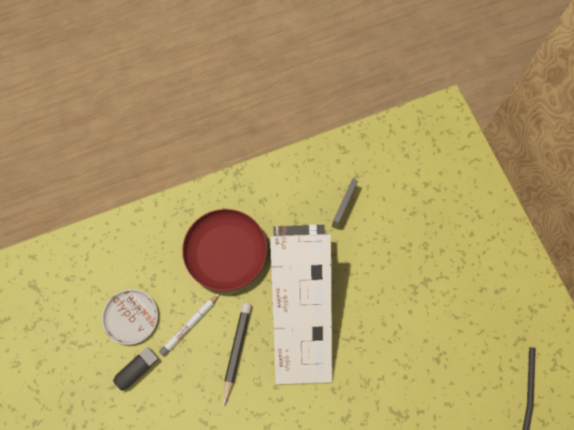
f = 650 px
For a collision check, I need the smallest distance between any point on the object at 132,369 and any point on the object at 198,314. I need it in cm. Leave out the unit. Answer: 0.4
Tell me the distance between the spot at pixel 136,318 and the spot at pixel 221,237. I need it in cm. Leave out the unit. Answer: 12.4
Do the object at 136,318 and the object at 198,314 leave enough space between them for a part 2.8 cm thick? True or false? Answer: false
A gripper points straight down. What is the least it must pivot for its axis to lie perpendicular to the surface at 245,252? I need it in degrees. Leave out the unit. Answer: 0
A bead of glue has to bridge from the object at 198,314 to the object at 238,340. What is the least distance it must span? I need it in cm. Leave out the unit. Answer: 2.7
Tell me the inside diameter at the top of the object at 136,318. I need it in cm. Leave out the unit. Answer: 5.5
